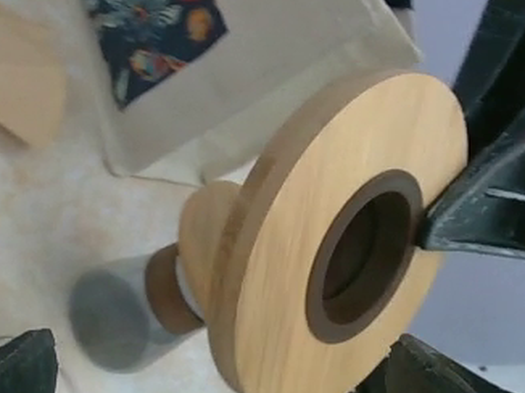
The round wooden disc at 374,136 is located 78 millimeters from the end effector's fingertips.
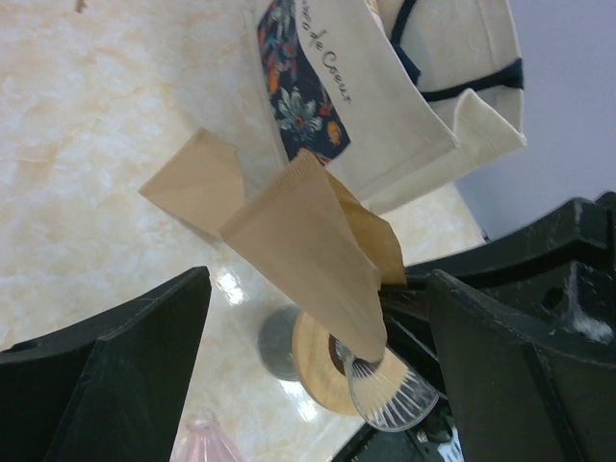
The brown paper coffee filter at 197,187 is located 316 millimeters from the end effector's fingertips.
